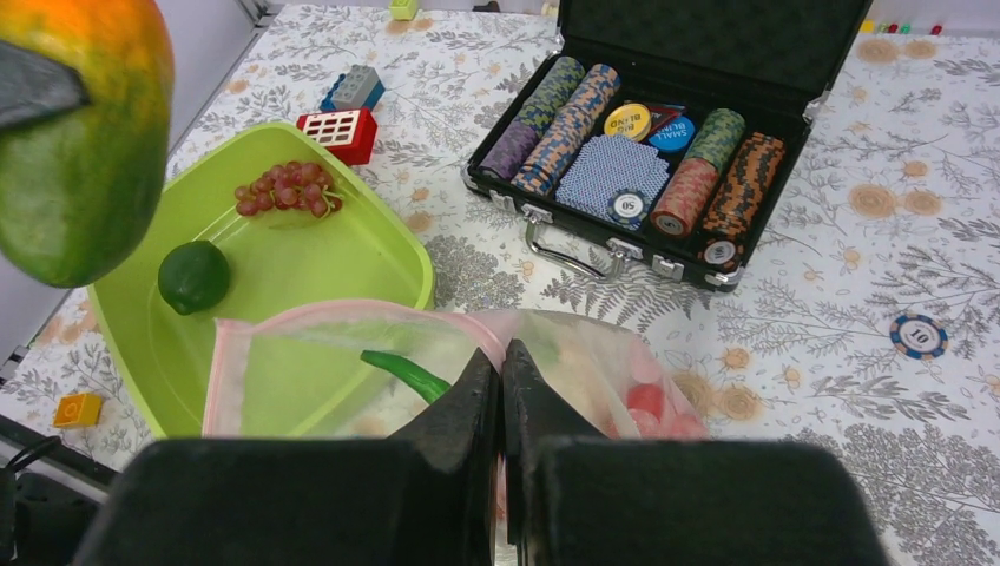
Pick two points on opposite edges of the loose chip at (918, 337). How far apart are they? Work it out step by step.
Real size ≈ 3.8 cm
Opposite edges: (918, 314), (918, 359)
Apparent size = 359 - 314 = 45 px
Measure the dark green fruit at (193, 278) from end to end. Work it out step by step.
Real size ≈ 7.4 cm
Opposite edges: (184, 244), (203, 310)
Apparent size = sqrt((203 - 184)^2 + (310 - 244)^2) = 69 px
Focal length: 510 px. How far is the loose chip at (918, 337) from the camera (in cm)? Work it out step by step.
Depth = focal length * real size / apparent size = 510 * 3.8 / 45 = 43.1 cm
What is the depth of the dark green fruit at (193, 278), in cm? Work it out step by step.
Depth = focal length * real size / apparent size = 510 * 7.4 / 69 = 54.7 cm
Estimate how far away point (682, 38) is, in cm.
53.8
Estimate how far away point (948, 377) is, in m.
0.400
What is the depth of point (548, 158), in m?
0.519
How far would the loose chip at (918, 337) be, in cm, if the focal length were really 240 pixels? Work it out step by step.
Depth = focal length * real size / apparent size = 240 * 3.8 / 45 = 20.3 cm
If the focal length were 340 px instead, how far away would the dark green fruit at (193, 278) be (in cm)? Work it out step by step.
Depth = focal length * real size / apparent size = 340 * 7.4 / 69 = 36.5 cm
